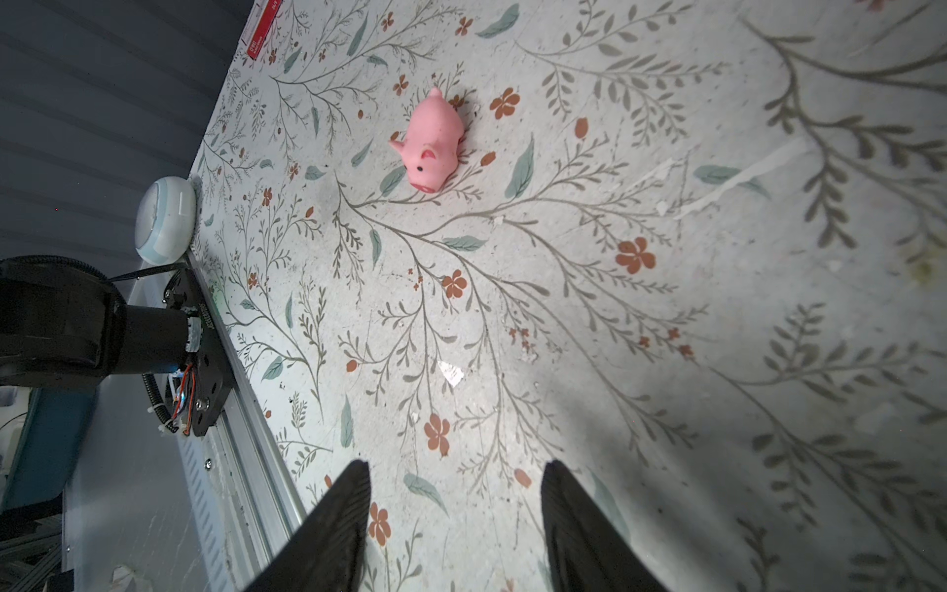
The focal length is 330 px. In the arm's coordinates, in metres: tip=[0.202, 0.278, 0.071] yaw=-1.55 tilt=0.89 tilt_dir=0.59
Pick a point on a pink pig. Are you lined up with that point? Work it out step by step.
Pink pig: pixel (435, 126)
Spot straight below the gripper: (533, 442)
Error right in the image ≈ -0.033 m
Error up in the image ≈ 0.147 m
Image right, in the arm's axes = (cos(yaw), sin(yaw)) = (cos(-1.55), sin(-1.55)) = (0.021, -1.000)
Image up, in the arm's axes = (-sin(yaw), cos(yaw)) = (1.000, 0.021)
Move = error right × image right + error up × image up = -0.033 × (0.021, -1.000) + 0.147 × (1.000, 0.021) = (0.146, 0.036) m
Target = tip + move = (0.202, 0.278) + (0.146, 0.036) = (0.348, 0.314) m
Length of the move = √(0.146² + 0.036²) = 0.150 m
Lined up (within 0.02 m)? 0.150 ≥ 0.02, so no
